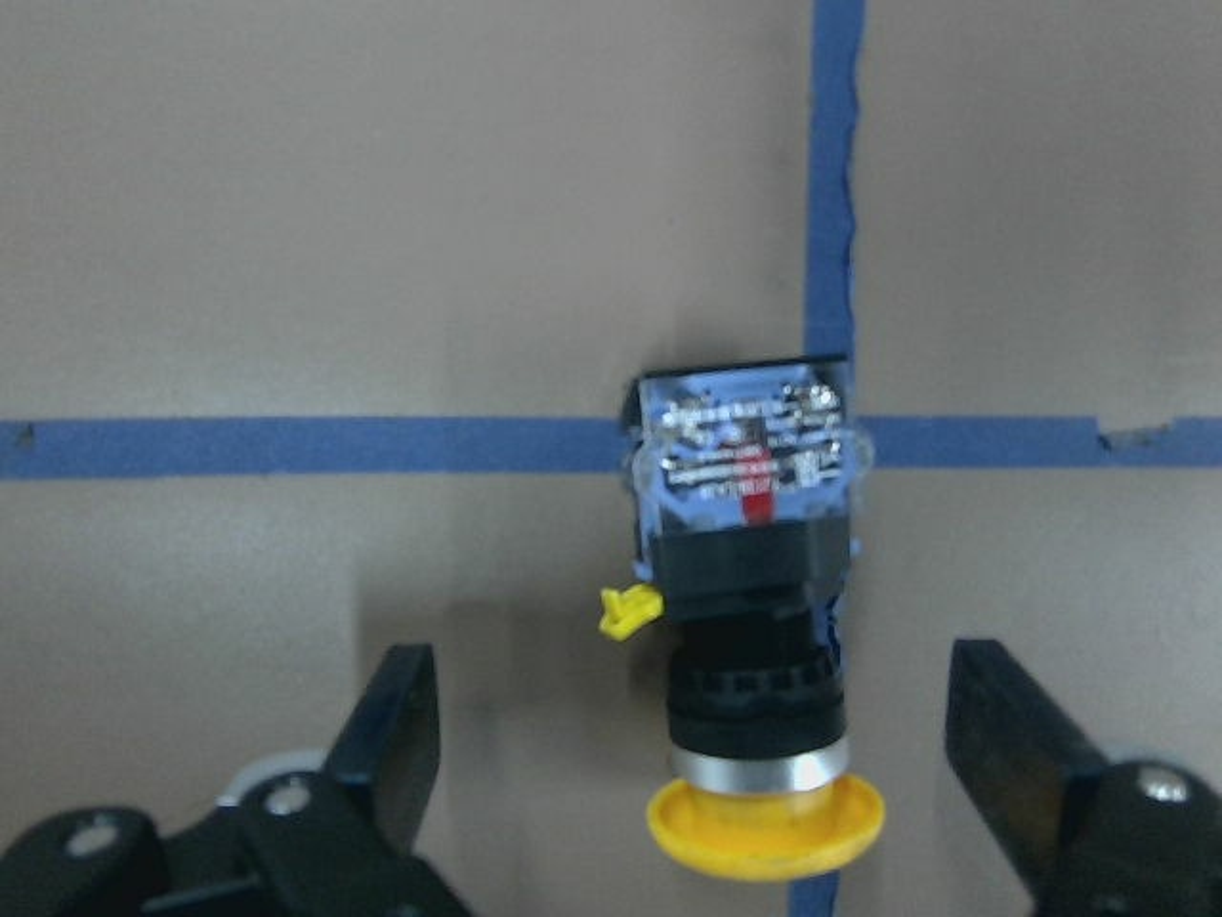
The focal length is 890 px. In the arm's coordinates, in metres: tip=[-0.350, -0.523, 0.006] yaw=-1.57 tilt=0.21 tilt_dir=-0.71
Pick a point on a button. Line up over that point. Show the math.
Button: at (755, 612)
Where the gripper would land: (690, 672)
Offset right in the image ≈ 0.007 m
Offset up in the image ≈ 0.015 m
Image right, in the arm's axes = (cos(yaw), sin(yaw)) = (cos(-1.57), sin(-1.57)) = (0.001, -1.000)
Image up, in the arm's axes = (-sin(yaw), cos(yaw)) = (1.000, 0.001)
Move = offset right · image right + offset up · image up = 0.007 · (0.001, -1.000) + 0.015 · (1.000, 0.001) = (0.015, -0.007) m
New position = tip + move = (-0.350, -0.523) + (0.015, -0.007) = (-0.335, -0.530) m
Distance to move = √(0.015² + (-0.007)²) = 0.017 m
Lined up before moving (within 0.02 m)? 0.017 < 0.02, so yes
